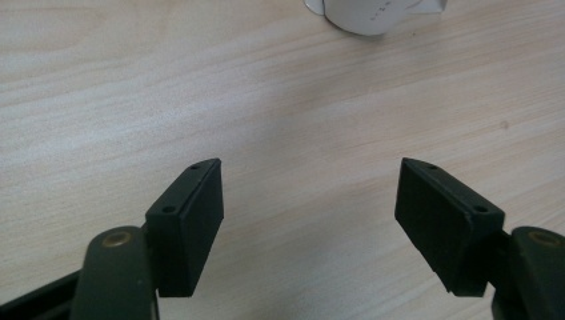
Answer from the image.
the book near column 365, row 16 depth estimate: 14 centimeters.
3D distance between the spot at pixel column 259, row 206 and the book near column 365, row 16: 10 centimeters.
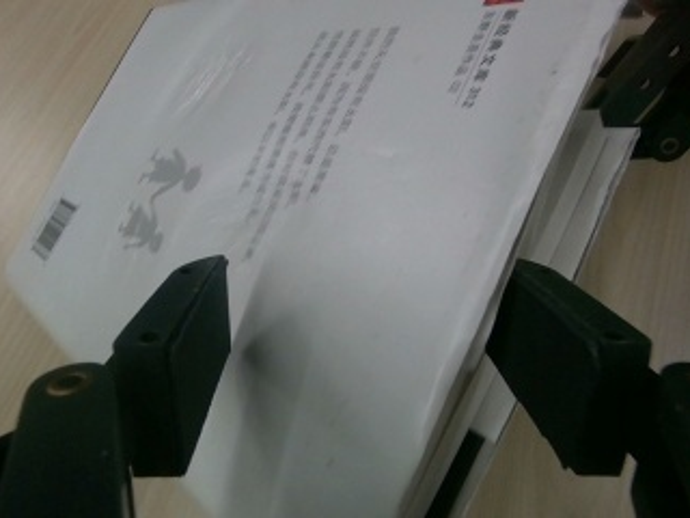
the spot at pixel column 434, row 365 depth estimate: 9 centimeters.
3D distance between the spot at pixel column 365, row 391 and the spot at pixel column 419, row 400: 1 centimeter.
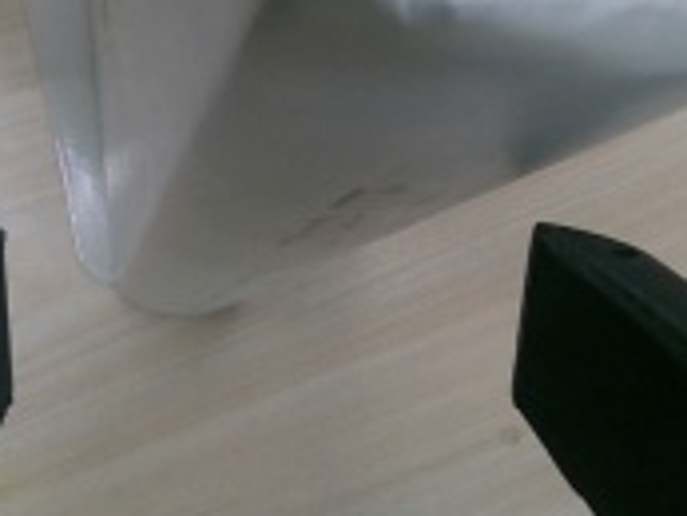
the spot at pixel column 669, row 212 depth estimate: 31 centimeters.
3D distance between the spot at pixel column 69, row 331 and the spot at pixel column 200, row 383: 4 centimeters.
